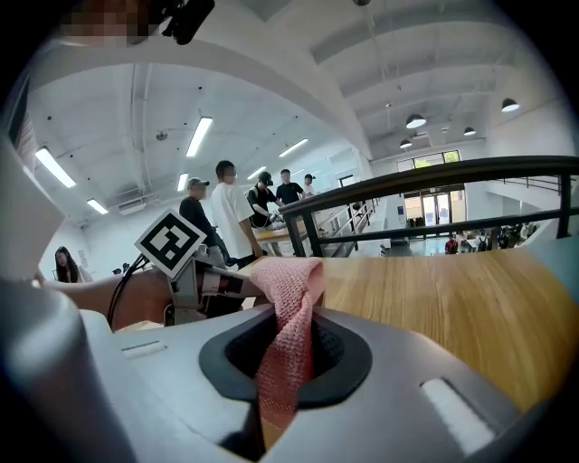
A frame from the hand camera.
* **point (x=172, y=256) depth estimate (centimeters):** 12.7
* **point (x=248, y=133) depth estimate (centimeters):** 389.2
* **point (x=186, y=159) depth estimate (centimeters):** 376.4
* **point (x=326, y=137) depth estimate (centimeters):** 456.9
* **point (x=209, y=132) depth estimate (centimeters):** 305.5
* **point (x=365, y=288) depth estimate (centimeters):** 32.4
